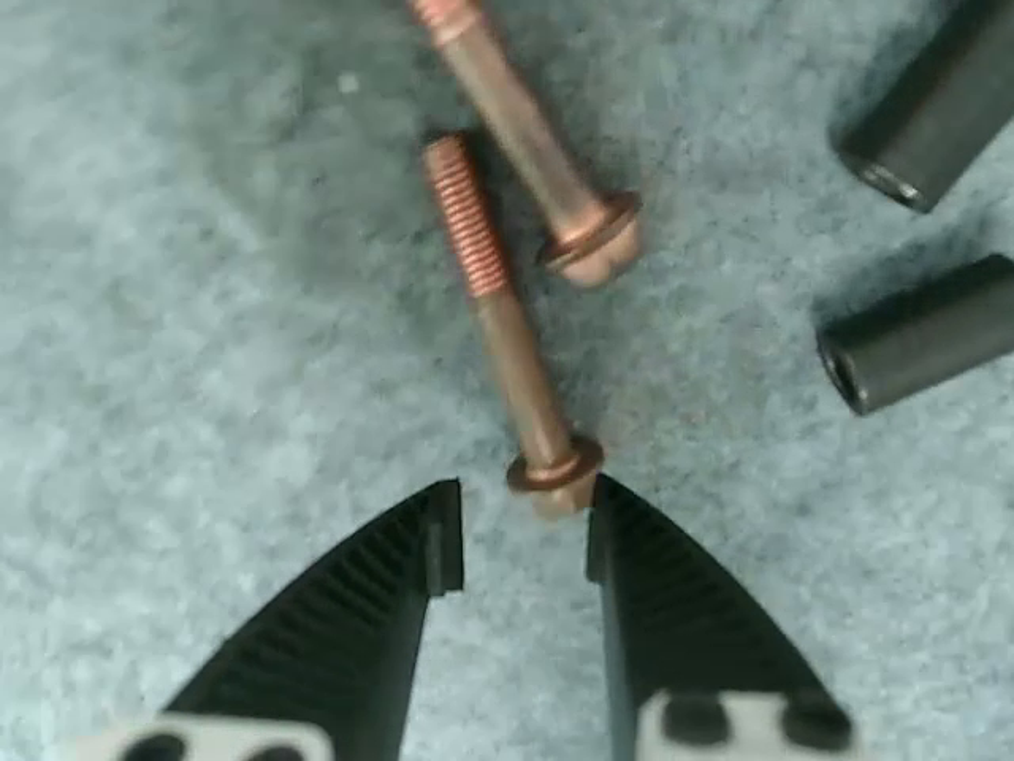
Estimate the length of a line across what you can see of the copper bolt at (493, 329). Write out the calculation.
Physical size ≈ 6.4 cm
Edges: (439, 208), (575, 513)
Size in pixels = sqrt((575 - 439)^2 + (513 - 208)^2) = 334 px
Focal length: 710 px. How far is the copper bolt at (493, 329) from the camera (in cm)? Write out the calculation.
Distance = focal length * physical size / size in pixels = 710 * 6.4 / 334 = 13.6 cm
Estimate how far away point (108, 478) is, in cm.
15.4
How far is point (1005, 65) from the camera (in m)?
0.109
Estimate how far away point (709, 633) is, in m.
0.096
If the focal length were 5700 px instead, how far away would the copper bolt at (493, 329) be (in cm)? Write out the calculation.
Distance = focal length * physical size / size in pixels = 5700 * 6.4 / 334 = 109.2 cm
